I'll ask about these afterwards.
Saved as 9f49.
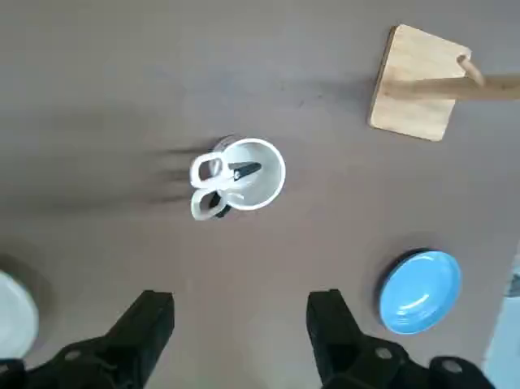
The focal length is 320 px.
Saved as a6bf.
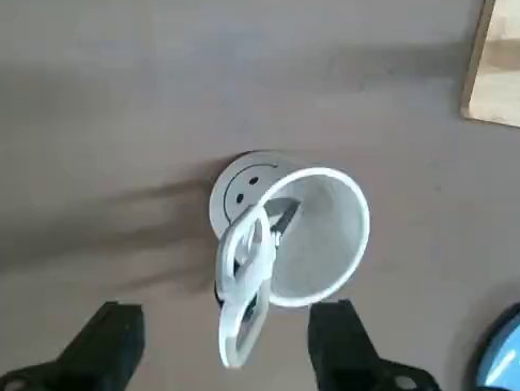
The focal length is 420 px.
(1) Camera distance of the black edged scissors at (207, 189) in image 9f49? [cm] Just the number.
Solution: 36.3
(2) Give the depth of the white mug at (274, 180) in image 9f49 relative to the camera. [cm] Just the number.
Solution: 44.6
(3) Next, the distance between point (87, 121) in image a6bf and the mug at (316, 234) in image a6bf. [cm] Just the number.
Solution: 18.8
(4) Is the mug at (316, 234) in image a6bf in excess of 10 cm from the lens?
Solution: Yes
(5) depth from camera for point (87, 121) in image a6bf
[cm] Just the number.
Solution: 27.7
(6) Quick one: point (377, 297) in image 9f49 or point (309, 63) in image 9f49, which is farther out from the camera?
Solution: point (377, 297) in image 9f49
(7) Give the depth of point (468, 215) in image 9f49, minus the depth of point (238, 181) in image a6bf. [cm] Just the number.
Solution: 34.0
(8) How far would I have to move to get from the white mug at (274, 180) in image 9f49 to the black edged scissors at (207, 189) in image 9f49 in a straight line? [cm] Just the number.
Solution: 11.6
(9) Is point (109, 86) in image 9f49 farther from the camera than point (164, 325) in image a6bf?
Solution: Yes
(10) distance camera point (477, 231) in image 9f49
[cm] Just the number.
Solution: 67.5
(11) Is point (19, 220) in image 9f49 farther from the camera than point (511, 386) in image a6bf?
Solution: No
